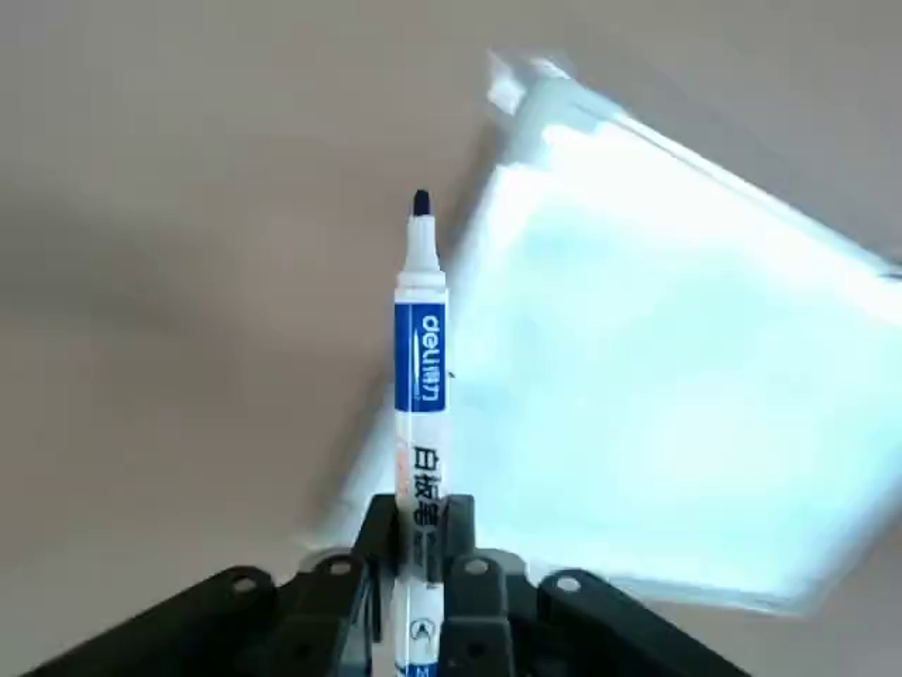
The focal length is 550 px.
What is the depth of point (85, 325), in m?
0.25
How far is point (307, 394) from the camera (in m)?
0.29
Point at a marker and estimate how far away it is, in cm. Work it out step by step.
Location: (420, 292)
Edge pixels: (396, 433), (446, 433)
Apparent size = 446 − 396 = 50 px
True size ≈ 1.3 cm
Depth = focal length × true size / apparent size = 550 × 1.3 / 50 = 14.3 cm
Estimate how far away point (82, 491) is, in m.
0.28
